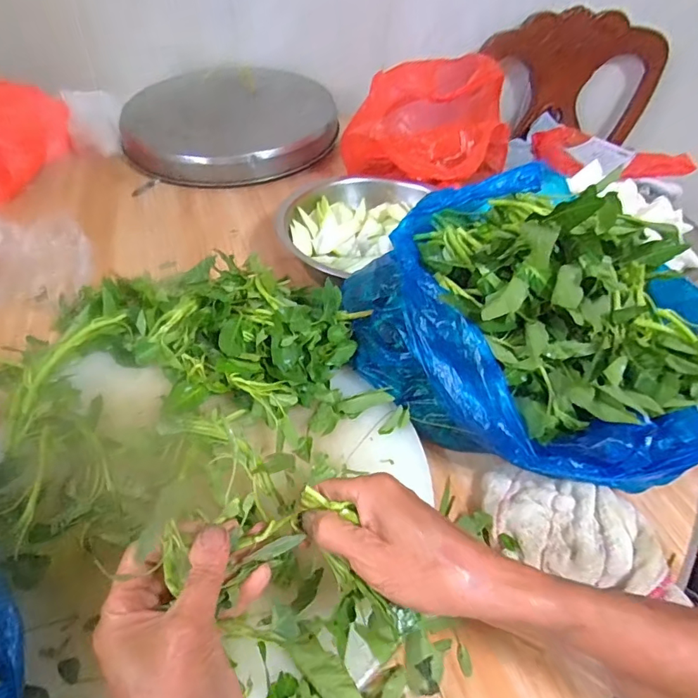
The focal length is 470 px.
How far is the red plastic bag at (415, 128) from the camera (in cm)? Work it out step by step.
Edges: (341, 137), (510, 137)
Physical span ≈ 26.4 cm
Span in pixels = 510 - 341 = 169 px
Depth = focal length · physical span / span in pixels = 470 · 26.4 / 169 = 73.4 cm
